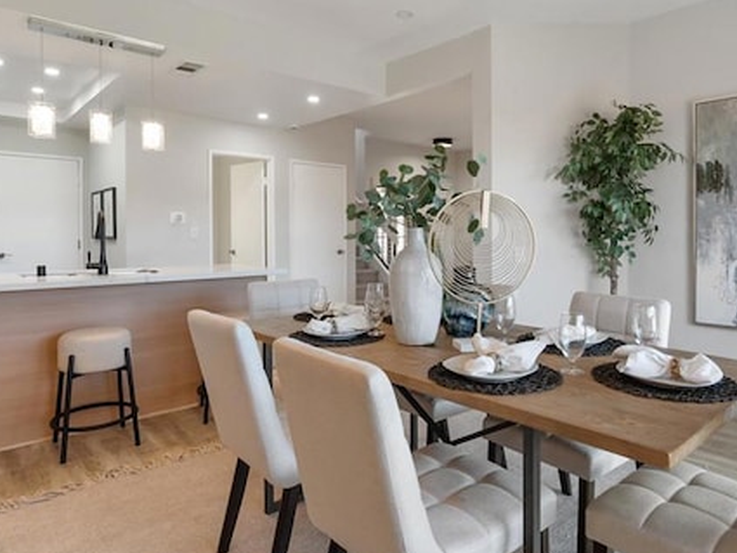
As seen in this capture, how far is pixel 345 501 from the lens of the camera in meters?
1.22

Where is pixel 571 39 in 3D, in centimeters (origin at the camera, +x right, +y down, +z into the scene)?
(139, -163, 354)

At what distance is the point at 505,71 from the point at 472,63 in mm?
290

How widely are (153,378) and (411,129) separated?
4.28 m

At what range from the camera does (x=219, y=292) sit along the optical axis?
12.2 ft

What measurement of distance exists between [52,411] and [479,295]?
255cm

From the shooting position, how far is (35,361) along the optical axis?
306 cm

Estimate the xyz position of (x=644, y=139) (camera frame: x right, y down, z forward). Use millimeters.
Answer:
(1799, -893, 3363)

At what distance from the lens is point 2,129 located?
18.8ft

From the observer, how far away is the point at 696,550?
1123mm

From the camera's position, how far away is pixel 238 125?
5599 mm

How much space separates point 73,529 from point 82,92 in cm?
399

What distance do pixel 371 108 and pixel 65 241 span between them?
372 cm

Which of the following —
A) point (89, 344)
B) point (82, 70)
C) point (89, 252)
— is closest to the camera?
point (89, 344)

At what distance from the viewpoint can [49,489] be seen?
2.50 meters

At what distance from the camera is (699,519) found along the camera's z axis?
1.21 metres

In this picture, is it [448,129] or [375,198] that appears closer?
[375,198]

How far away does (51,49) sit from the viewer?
11.5ft

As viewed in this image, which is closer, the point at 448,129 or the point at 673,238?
the point at 673,238

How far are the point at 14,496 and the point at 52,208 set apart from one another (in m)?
4.46

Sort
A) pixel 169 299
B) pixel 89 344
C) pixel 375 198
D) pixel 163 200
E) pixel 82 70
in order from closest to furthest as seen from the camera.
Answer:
pixel 375 198, pixel 89 344, pixel 169 299, pixel 82 70, pixel 163 200

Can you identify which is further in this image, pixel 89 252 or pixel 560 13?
pixel 89 252

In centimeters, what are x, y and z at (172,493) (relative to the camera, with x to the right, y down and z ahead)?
(-84, 93, 243)
